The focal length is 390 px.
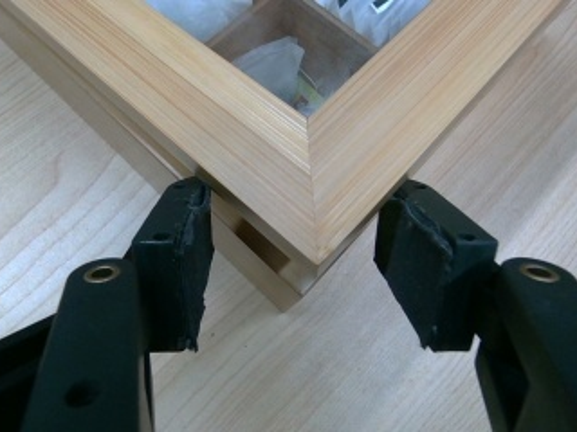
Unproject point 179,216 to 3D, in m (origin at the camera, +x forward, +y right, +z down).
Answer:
(0.084, -0.024, 0.000)

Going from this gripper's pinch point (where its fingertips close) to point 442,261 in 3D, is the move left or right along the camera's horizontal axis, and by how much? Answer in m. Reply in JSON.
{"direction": "right", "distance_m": 0.027}

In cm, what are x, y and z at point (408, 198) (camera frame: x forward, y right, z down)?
(9.4, 2.8, -0.4)

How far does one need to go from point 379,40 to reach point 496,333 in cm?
11.2

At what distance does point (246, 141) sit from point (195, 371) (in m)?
0.118

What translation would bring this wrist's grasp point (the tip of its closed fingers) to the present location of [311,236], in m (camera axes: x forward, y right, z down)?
(-0.024, 0.001, 0.003)

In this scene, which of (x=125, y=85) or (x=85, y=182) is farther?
(x=85, y=182)

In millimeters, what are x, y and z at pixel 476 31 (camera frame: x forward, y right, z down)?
(108, 51, -50)

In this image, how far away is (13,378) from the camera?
6.3 cm

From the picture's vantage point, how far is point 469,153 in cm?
21.2

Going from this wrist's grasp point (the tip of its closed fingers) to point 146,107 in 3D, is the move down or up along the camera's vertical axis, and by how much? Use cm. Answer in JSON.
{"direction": "up", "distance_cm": 2.9}

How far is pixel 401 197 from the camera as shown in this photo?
9.7cm

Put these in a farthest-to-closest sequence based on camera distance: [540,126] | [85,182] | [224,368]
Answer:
[540,126], [85,182], [224,368]

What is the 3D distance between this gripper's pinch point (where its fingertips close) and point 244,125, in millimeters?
33

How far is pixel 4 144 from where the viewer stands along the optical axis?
19.4 cm

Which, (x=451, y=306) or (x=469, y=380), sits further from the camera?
(x=469, y=380)

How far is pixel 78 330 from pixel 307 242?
0.048 m

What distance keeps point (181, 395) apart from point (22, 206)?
0.391 feet

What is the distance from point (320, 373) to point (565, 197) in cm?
15.6

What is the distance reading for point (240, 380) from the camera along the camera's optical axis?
169 millimetres

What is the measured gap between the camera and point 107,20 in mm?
104

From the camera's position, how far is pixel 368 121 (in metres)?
0.098

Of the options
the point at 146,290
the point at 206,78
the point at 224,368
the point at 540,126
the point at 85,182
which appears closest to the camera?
the point at 146,290

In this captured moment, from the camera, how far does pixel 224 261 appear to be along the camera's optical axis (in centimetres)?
18.4

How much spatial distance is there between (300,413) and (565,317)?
0.131 m

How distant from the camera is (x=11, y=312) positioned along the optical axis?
17.0cm

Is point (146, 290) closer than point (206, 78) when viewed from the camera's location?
Yes
